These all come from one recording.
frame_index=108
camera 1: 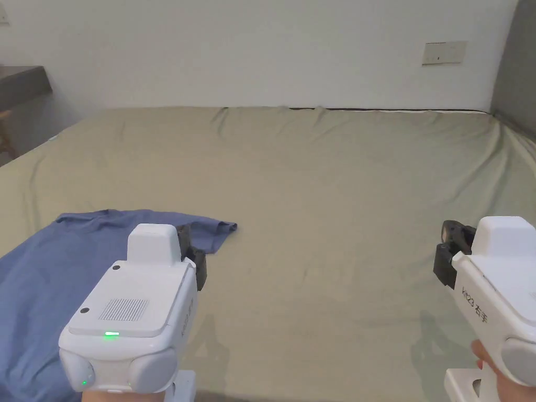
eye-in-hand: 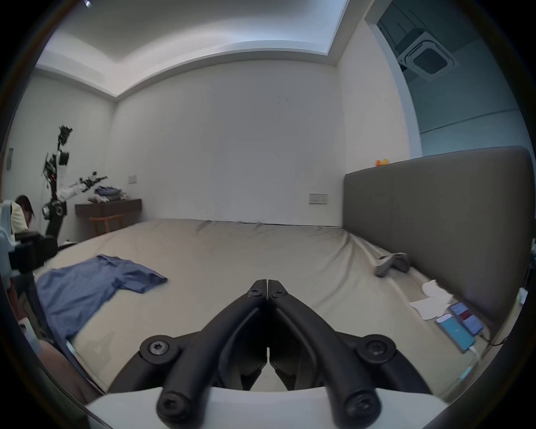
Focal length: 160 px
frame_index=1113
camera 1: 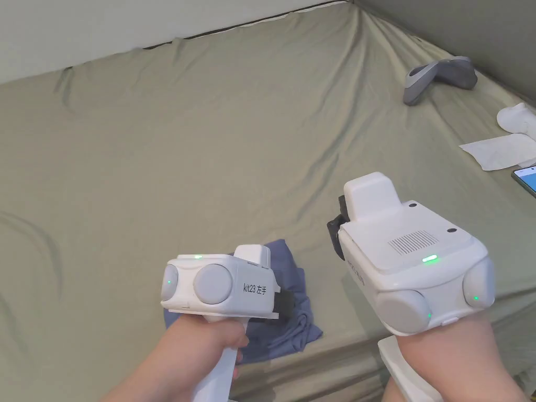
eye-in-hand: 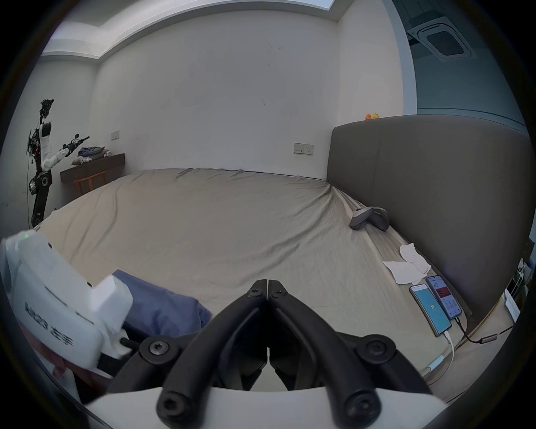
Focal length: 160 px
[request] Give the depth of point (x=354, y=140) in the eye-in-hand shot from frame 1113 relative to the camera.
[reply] Approximately 0.85m
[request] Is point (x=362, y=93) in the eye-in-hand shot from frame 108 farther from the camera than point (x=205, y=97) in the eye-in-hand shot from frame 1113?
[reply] No
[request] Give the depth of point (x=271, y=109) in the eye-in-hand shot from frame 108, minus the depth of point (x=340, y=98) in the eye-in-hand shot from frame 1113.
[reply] 0.24m
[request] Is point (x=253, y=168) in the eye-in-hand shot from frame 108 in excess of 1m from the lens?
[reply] Yes
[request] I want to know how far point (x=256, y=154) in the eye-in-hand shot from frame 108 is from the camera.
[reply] Approximately 1.40m
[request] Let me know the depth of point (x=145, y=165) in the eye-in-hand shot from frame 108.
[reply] Approximately 1.45m
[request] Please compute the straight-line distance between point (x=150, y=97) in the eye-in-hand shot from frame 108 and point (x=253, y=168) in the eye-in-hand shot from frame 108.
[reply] Approximately 1.80m
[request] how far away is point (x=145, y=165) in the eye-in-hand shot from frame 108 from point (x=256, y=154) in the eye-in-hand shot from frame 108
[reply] Approximately 1.34m
